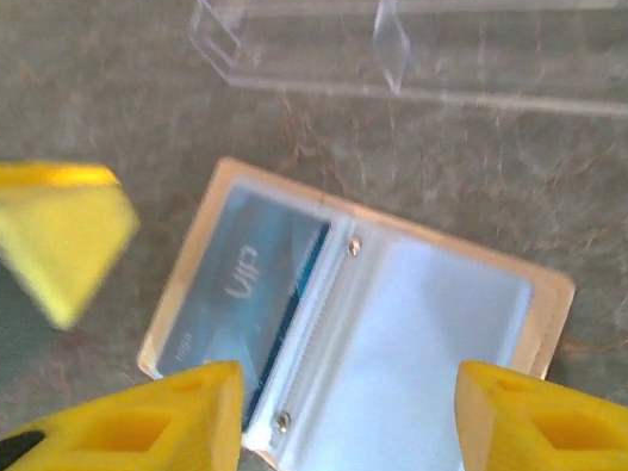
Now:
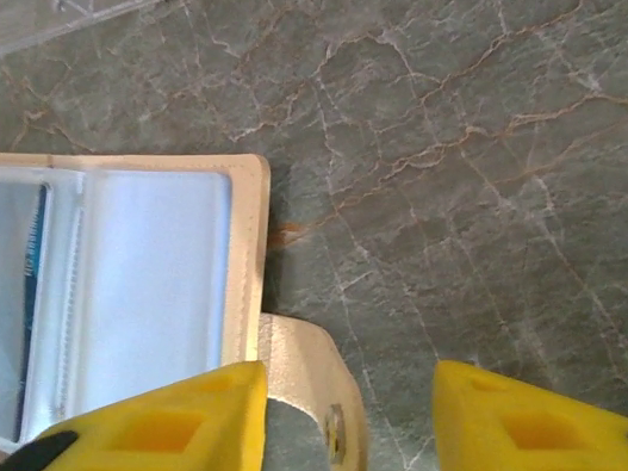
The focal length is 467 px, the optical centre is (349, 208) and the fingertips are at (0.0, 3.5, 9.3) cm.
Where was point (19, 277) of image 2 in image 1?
[283, 294]
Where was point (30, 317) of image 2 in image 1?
[284, 331]
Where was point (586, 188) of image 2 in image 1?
out of view
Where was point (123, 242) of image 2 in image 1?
[399, 300]
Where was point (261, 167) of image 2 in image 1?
[568, 288]
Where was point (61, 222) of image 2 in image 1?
[329, 257]
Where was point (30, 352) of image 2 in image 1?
[275, 360]
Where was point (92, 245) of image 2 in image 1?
[364, 291]
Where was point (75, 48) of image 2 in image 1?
[367, 110]
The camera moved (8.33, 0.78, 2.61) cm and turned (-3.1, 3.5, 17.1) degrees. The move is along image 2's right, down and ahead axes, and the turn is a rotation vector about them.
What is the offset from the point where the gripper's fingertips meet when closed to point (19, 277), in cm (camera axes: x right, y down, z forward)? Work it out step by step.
Match in image 1: (283, 294)
Lens distortion: small
With the camera's turn undone = (283, 294) rotated by (3.1, -3.5, -17.1) degrees = (279, 289)
Parallax in x = 279 - 19 = 260 px
Pixels from centre = 279 - 349 = -70 px
Depth = (focal length * move right - pixels from centre * move ahead) / parallax = (467 * 8.33 - (-70) * 2.61) / 260 = (3890.11 - (-182.7)) / 260 = 4072.81 / 260 = 15.7 cm
Right of the camera = (x - centre x) * depth / focal length = (19 - 349) * 15.7 / 467 = -11.1 cm
Down from the camera = (y - centre y) * depth / focal length = (277 - 208) * 15.7 / 467 = 2.3 cm
From the fingertips = (right, down, depth) - fingertips = (-11.1, 2.3, 15.7) - (0.0, 3.5, 9.3) = (-11.1, -1.2, 6.4) cm
If I closed now, would that point be between the fingertips? no
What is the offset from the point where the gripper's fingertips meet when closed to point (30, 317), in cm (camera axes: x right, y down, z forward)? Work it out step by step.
Match in image 1: (284, 331)
Lens distortion: small
With the camera's turn undone = (284, 331) rotated by (3.1, -3.5, -17.1) degrees = (291, 323)
Parallax in x = 291 - 30 = 261 px
Pixels from centre = 291 - 349 = -58 px
Depth = (focal length * move right - pixels from centre * move ahead) / parallax = (467 * 8.33 - (-58) * 2.61) / 261 = (3890.11 - (-151.38)) / 261 = 4041.49 / 261 = 15.5 cm
Right of the camera = (x - centre x) * depth / focal length = (30 - 349) * 15.5 / 467 = -10.6 cm
Down from the camera = (y - centre y) * depth / focal length = (317 - 208) * 15.5 / 467 = 3.6 cm
From the fingertips = (right, down, depth) - fingertips = (-10.6, 3.6, 15.5) - (0.0, 3.5, 9.3) = (-10.6, 0.1, 6.2) cm
If I closed now, would that point be between the fingertips? no
